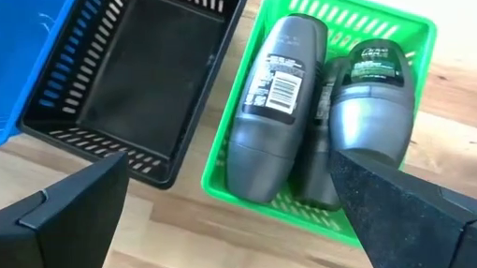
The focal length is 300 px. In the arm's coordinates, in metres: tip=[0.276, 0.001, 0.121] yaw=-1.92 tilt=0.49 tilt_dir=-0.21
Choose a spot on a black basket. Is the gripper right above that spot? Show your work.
Black basket: pixel (122, 89)
Spot straight below the gripper: (236, 164)
Offset right in the image ≈ -0.095 m
Offset up in the image ≈ 0.059 m
Image right, in the arm's axes = (cos(yaw), sin(yaw)) = (cos(-1.92), sin(-1.92)) = (-0.342, -0.940)
Image up, in the arm's axes = (-sin(yaw), cos(yaw)) = (0.940, -0.342)
Move = offset right * image right + offset up * image up = -0.095 * (-0.342, -0.940) + 0.059 * (0.940, -0.342) = (0.088, 0.069) m
New position = tip + move = (0.276, 0.001) + (0.088, 0.069) = (0.364, 0.070) m
Length of the move = sqrt(0.088^2 + 0.069^2) = 0.112 m
Lined up (within 0.02 m)? 0.112 >= 0.02, so no
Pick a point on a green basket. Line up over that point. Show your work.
Green basket: pixel (361, 20)
Spot straight below the gripper: (236, 164)
Offset right in the image ≈ 0.089 m
Offset up in the image ≈ 0.101 m
Image right, in the arm's axes = (cos(yaw), sin(yaw)) = (cos(-1.92), sin(-1.92)) = (-0.342, -0.940)
Image up, in the arm's axes = (-sin(yaw), cos(yaw)) = (0.940, -0.342)
Move = offset right * image right + offset up * image up = 0.089 * (-0.342, -0.940) + 0.101 * (0.940, -0.342) = (0.065, -0.118) m
New position = tip + move = (0.276, 0.001) + (0.065, -0.118) = (0.341, -0.117) m
Length of the move = sqrt(0.065^2 + (-0.118)^2) = 0.135 m
Lined up before moving (within 0.02 m)? 0.135 >= 0.02, so no
